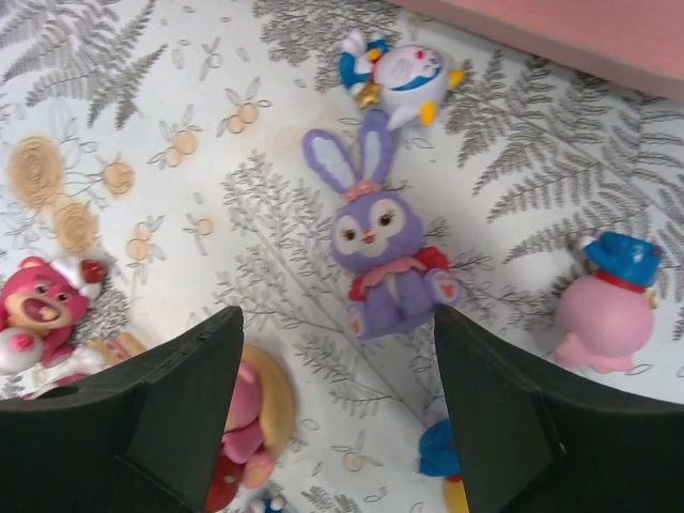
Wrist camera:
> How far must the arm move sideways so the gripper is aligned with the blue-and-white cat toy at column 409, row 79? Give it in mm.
Right 25 millimetres.
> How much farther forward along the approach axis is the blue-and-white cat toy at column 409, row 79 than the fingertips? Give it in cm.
6.5 centimetres.
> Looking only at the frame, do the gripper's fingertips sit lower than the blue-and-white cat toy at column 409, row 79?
Yes.
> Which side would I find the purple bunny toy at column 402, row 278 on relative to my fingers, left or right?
Right.
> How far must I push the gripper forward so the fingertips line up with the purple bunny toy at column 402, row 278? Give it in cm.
1.1 centimetres.
